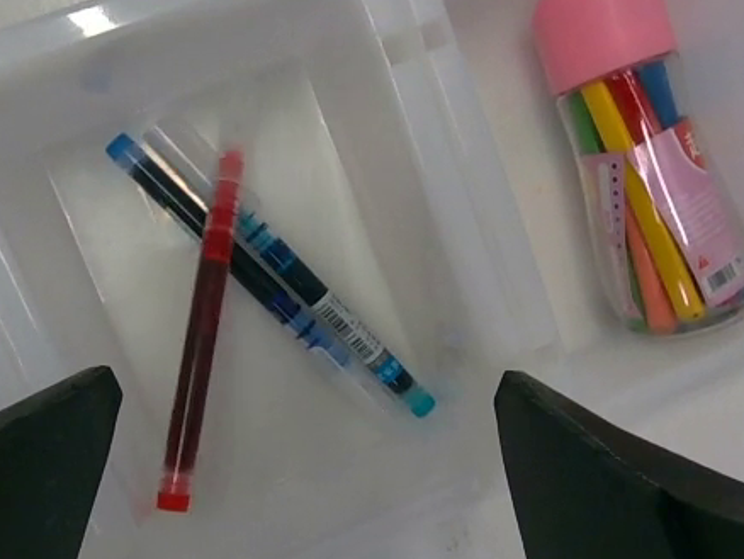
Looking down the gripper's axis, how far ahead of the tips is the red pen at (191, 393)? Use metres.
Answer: 0.035m
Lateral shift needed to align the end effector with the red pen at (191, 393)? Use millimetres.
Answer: 39mm to the left
